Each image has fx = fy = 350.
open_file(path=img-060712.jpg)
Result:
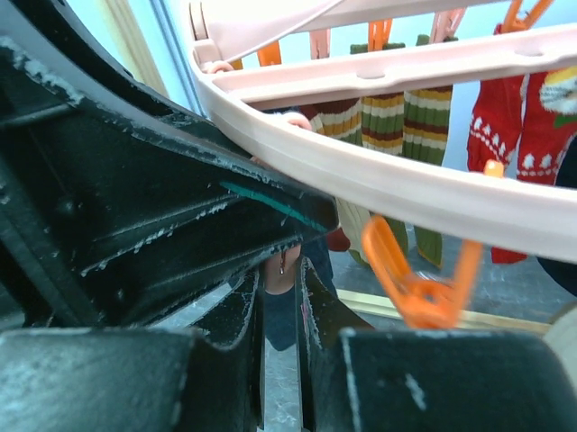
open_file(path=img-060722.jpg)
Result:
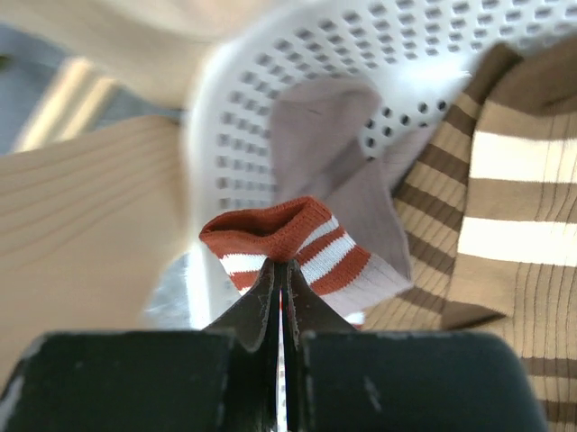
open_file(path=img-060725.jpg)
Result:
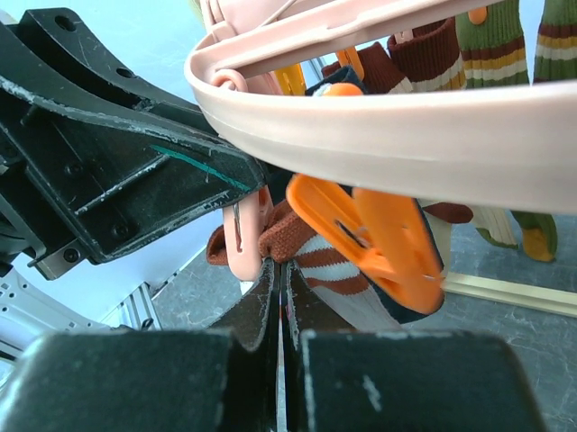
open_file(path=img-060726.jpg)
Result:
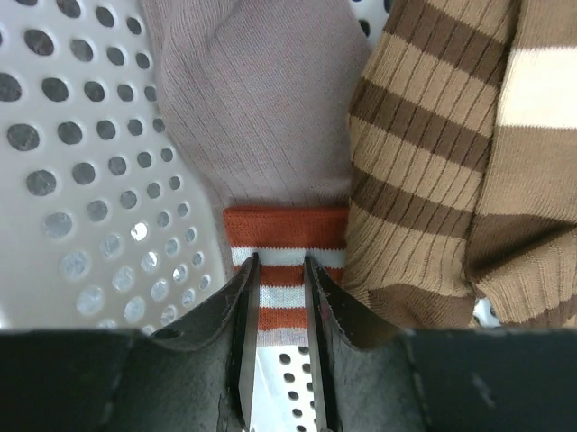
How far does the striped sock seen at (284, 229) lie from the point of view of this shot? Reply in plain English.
In this image, the depth of the striped sock seen at (284, 229) is roughly 0.139 metres.
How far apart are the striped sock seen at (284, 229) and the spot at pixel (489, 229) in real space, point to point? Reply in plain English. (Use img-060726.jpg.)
Measured point to point, the striped sock seen at (284, 229) and the spot at pixel (489, 229) are 0.072 metres apart.
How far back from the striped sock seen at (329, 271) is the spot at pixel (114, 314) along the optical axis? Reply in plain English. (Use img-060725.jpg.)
The depth offset of the spot at pixel (114, 314) relative to the striped sock seen at (329, 271) is 0.738 metres.
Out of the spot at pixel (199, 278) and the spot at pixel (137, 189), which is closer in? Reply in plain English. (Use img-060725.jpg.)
Weighing the spot at pixel (199, 278) against the spot at pixel (137, 189) for camera distance, the nearer is the spot at pixel (137, 189).
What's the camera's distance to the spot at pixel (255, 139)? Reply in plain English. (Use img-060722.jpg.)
Measured from the camera, the spot at pixel (255, 139) is 0.210 metres away.
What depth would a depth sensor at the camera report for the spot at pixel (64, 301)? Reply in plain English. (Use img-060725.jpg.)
Along the camera's viewing axis, the spot at pixel (64, 301) is 0.830 metres out.
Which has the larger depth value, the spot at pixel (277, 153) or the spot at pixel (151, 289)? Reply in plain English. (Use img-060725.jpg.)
For the spot at pixel (277, 153) versus the spot at pixel (151, 289), the deeper object is the spot at pixel (151, 289).
